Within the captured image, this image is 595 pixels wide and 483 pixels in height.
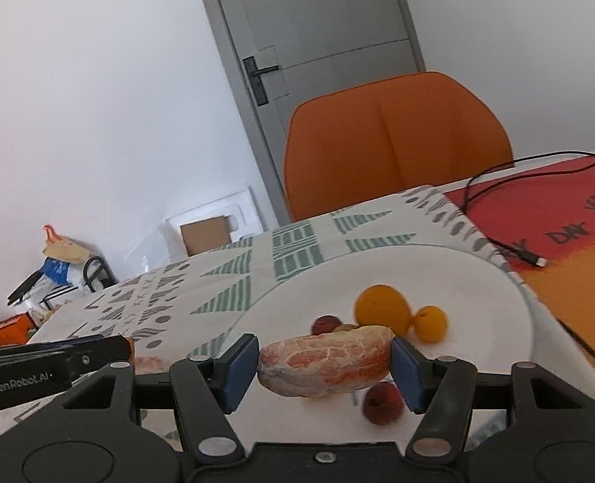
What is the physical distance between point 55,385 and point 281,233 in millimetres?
396

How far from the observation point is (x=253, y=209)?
1.74m

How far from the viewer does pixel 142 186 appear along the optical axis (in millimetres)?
1707

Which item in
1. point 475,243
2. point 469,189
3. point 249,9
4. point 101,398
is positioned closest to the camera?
point 101,398

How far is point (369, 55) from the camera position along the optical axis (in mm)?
1492

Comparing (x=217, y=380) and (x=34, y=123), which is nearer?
(x=217, y=380)

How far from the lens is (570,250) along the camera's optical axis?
0.886ft

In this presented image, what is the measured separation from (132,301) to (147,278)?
0.07 metres

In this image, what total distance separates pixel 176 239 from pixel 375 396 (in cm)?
168.1

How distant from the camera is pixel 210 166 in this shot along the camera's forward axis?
1.69 m

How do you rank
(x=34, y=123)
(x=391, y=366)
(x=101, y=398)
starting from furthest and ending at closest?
(x=34, y=123) > (x=391, y=366) > (x=101, y=398)

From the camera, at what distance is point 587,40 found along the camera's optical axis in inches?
19.68

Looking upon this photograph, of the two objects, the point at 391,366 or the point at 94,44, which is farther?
the point at 94,44

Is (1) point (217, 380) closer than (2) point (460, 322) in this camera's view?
Yes

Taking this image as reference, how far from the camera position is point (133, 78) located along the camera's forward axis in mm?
1502

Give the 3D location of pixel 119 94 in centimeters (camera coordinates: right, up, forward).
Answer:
(-87.6, 71.7, 152.5)

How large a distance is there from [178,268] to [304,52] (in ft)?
4.33

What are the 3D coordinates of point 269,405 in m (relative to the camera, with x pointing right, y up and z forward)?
(-0.019, -0.103, 0.215)

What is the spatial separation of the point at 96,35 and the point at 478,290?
1.94 m

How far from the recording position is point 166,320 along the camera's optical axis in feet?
1.26

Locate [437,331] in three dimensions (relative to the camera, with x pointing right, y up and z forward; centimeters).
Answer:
(9.1, -5.9, 22.2)

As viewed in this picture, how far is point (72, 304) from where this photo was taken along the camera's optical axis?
569 millimetres

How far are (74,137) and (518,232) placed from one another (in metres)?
1.95
